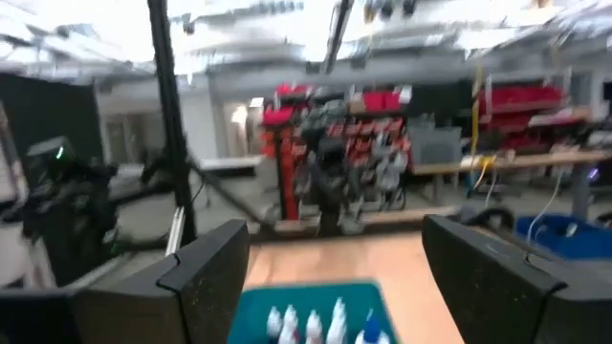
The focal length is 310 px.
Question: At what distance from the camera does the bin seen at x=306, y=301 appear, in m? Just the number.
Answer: 0.4

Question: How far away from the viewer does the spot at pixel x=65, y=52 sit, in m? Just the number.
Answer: 4.0

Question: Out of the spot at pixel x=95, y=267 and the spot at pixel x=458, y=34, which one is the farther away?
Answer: spot at pixel x=458, y=34

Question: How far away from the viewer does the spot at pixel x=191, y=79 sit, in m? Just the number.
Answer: 4.3

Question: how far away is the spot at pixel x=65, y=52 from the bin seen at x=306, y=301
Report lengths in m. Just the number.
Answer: 5.0

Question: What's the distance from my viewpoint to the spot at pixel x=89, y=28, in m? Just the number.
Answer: 3.7

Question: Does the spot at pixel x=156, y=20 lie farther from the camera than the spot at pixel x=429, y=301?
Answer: yes

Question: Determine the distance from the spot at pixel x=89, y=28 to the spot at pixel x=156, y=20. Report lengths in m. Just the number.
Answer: 4.0

